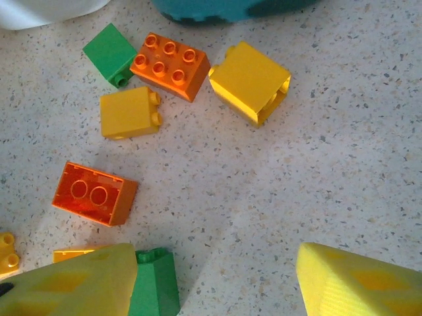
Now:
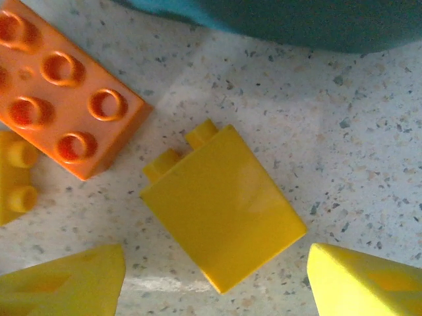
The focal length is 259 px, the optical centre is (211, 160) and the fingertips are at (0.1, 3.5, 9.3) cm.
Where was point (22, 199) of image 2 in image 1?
[157, 117]
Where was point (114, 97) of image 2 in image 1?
[192, 51]
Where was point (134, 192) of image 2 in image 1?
[208, 109]
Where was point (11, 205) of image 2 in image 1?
[153, 119]
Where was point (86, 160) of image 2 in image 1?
[184, 83]
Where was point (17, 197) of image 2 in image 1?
[155, 116]
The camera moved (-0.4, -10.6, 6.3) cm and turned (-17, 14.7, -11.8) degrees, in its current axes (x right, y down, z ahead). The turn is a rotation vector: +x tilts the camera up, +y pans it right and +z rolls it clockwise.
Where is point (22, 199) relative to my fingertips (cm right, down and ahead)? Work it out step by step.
In image 1: (157, 117)
Lens distortion: small
Corrected for the turn = (157, 117) rotated by (17, -14.7, 11.8) degrees = (93, 2)
Parallax in y = 2 - 199 = -197 px
Pixels from centre = 2 - 160 = -158 px
Depth = (focal length * move down - pixels from centre * move ahead) / parallax = (259 * (-10.6) - (-158) * 6.3) / (-197) = (-2745.4 - (-995.4)) / (-197) = -1750 / (-197) = 8.9 cm
Right of the camera = (x - centre x) * depth / focal length = (22 - 211) * 8.9 / 259 = -6.5 cm
Down from the camera = (y - centre y) * depth / focal length = (199 - 160) * 8.9 / 259 = 1.3 cm
Offset = (right, down, depth) - fingertips = (-6.5, 1.3, 8.9) - (0.1, 3.5, 9.3) = (-6.6, -2.2, -0.4) cm
If I closed now, would that point be between the fingertips? no
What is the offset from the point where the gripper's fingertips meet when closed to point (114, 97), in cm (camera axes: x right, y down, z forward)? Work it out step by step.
In image 1: (192, 51)
Lens distortion: small
Corrected for the turn = (192, 51) rotated by (17, -14.7, 11.8) degrees = (150, -74)
Parallax in y = -74 - 97 = -171 px
Pixels from centre = -74 - 160 = -234 px
Depth = (focal length * move down - pixels from centre * move ahead) / parallax = (259 * (-10.6) - (-234) * 6.3) / (-171) = (-2745.4 - (-1474.2)) / (-171) = -1271.2 / (-171) = 7.4 cm
Right of the camera = (x - centre x) * depth / focal length = (114 - 211) * 7.4 / 259 = -2.8 cm
Down from the camera = (y - centre y) * depth / focal length = (97 - 160) * 7.4 / 259 = -1.8 cm
Offset = (right, down, depth) - fingertips = (-2.8, -1.8, 7.4) - (0.1, 3.5, 9.3) = (-2.9, -5.3, -1.9) cm
If I closed now, would that point be between the fingertips? no
